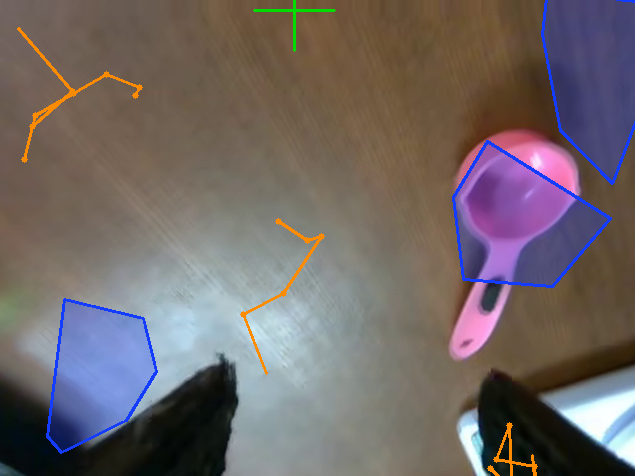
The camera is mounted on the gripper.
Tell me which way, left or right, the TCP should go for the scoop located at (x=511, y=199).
right
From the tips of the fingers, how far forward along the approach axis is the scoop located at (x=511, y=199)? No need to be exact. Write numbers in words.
one hundred ten millimetres
